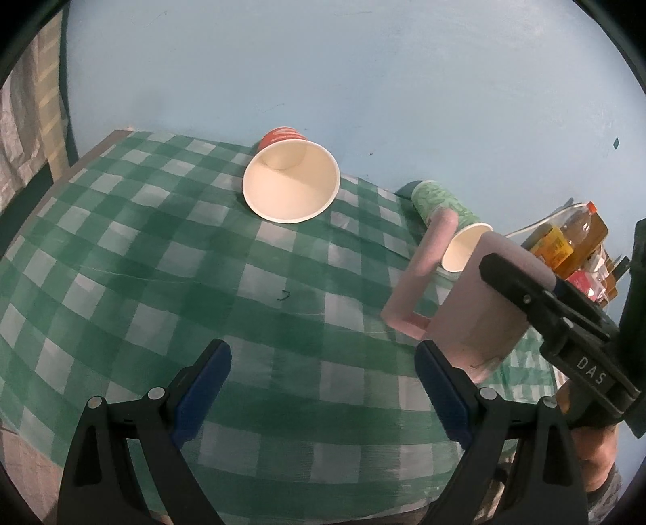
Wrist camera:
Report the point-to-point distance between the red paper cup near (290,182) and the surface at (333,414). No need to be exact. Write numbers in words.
nine inches
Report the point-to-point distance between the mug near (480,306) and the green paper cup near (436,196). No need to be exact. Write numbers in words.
nine inches
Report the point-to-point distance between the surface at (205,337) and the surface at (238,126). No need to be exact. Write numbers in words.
eleven inches
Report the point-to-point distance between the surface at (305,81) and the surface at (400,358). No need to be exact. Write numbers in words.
thirteen inches
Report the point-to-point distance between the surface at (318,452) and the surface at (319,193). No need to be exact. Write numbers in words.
nine inches
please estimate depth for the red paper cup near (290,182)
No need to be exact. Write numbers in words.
ten inches
